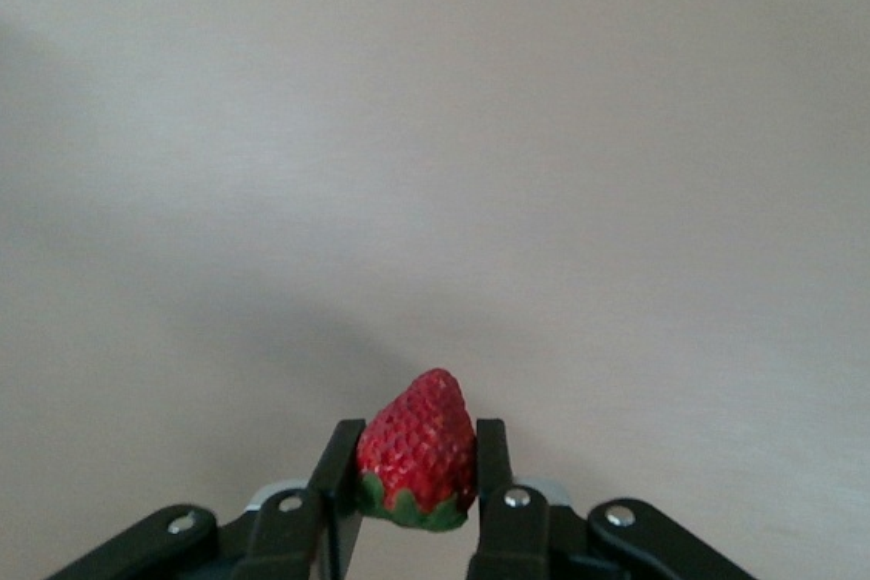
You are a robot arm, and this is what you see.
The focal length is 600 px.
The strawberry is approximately 2.9 cm in width.
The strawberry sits 14.0 cm from the camera.
